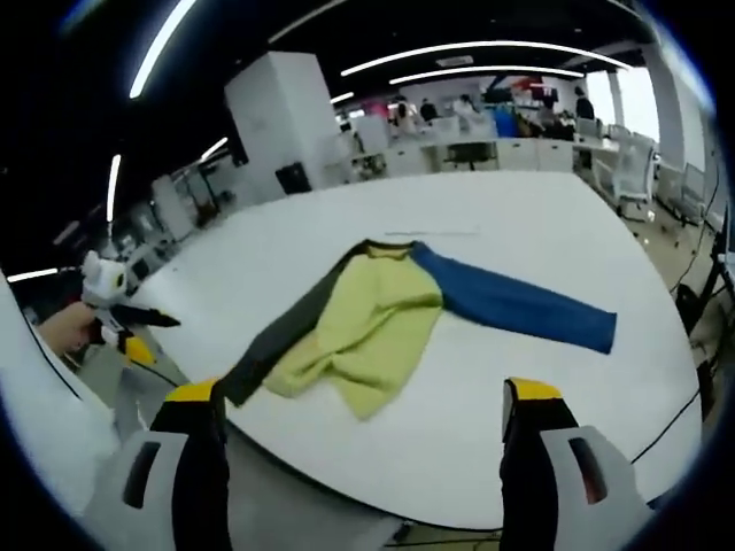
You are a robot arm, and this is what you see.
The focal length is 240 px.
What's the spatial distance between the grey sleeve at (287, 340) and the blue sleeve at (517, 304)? 0.39 meters
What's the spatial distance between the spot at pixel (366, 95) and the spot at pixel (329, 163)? 5.04 meters
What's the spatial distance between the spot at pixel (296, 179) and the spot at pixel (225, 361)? 2.62 meters
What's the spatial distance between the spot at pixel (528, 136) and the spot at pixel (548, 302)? 2.30 meters
